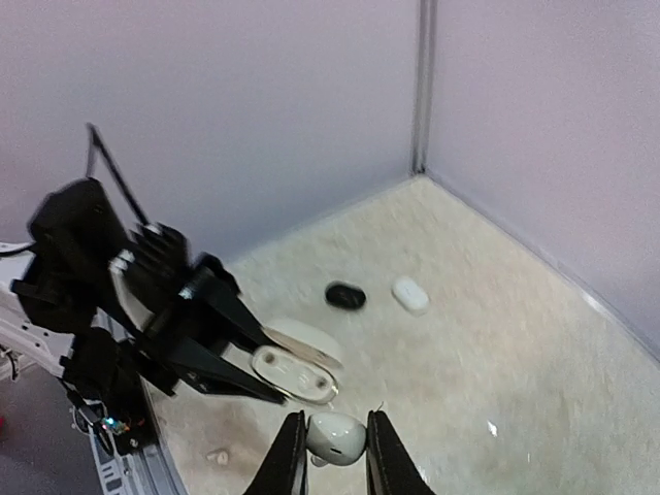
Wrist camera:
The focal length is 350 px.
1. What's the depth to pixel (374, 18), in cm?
56.0 centimetres
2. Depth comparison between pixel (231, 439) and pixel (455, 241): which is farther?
pixel (455, 241)
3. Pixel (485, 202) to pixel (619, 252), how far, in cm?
31.5 centimetres
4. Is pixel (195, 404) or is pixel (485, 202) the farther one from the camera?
pixel (485, 202)
